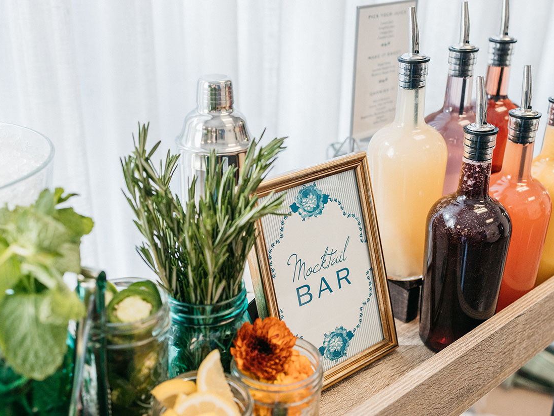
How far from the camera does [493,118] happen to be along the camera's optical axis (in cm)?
68

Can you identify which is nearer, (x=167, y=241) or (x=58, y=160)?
(x=167, y=241)

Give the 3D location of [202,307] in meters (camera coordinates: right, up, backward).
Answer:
(-0.06, -0.07, -0.40)

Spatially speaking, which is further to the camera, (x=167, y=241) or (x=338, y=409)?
(x=338, y=409)

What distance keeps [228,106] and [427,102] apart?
90cm

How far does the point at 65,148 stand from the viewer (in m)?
0.72

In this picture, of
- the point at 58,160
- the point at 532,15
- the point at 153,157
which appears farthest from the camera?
the point at 532,15

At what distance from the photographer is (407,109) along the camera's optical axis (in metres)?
0.58

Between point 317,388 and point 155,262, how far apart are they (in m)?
0.16

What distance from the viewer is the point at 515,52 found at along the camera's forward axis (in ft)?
4.81

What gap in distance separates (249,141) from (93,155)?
35 cm

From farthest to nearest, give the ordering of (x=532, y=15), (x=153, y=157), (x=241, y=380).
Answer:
(x=532, y=15) > (x=153, y=157) > (x=241, y=380)

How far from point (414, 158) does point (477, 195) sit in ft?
0.25

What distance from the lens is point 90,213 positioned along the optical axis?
0.77 m

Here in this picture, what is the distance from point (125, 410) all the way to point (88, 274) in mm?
115

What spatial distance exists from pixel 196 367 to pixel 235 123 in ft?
0.75

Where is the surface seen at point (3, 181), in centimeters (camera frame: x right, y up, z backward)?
(-17, 2, -34)

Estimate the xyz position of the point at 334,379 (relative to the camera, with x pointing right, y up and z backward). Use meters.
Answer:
(0.06, -0.17, -0.53)

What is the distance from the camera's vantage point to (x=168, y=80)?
83 centimetres

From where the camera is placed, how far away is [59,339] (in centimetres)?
29

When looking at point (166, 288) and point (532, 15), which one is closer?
point (166, 288)

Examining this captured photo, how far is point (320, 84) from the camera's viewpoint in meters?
1.02

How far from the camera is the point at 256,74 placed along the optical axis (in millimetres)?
932
